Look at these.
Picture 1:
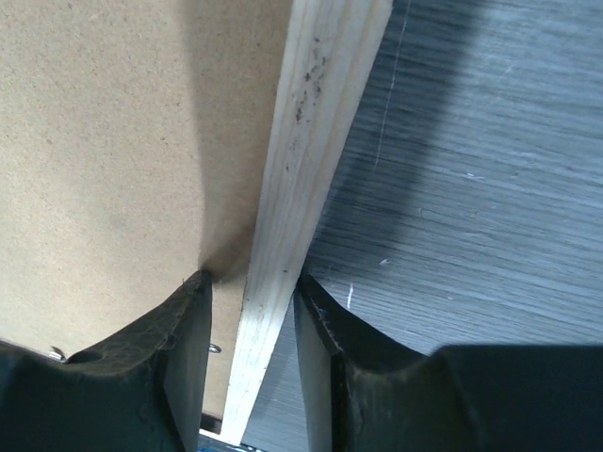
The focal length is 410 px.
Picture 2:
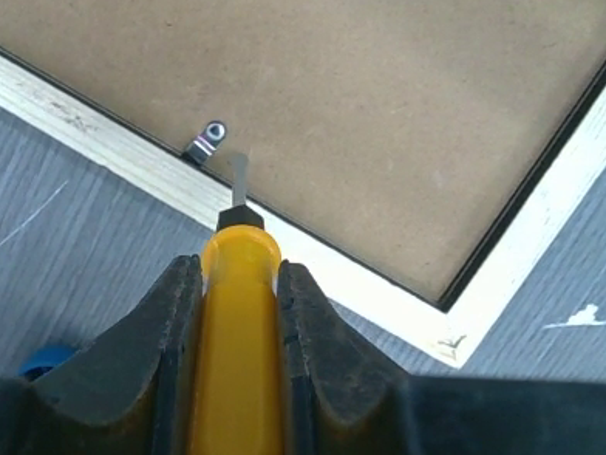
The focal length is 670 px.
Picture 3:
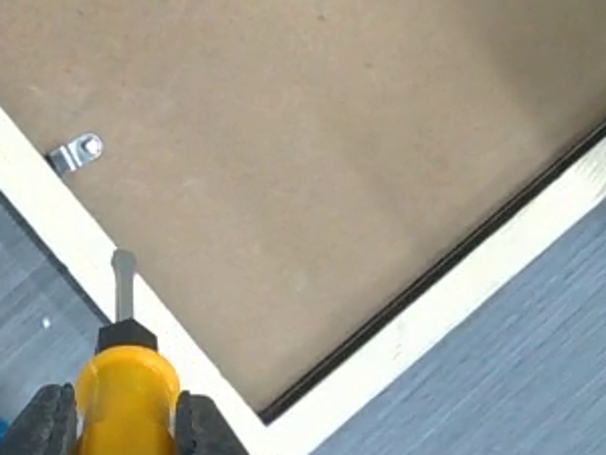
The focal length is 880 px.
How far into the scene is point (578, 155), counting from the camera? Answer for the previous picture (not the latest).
around 0.221 meters

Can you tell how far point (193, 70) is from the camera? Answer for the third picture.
around 0.261 meters

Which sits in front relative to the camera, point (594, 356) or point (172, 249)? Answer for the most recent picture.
point (172, 249)

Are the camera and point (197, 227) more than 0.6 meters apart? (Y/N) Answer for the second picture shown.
N

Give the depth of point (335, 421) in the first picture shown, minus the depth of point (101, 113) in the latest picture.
-0.183 meters

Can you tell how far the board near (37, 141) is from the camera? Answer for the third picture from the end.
around 0.115 meters

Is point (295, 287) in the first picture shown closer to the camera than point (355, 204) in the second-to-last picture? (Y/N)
Y

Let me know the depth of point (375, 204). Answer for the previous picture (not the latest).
around 0.232 meters

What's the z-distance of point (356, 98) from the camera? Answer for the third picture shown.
around 0.278 meters

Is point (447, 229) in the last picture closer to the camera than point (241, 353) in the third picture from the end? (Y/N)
N

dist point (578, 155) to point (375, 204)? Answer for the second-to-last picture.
around 0.067 meters

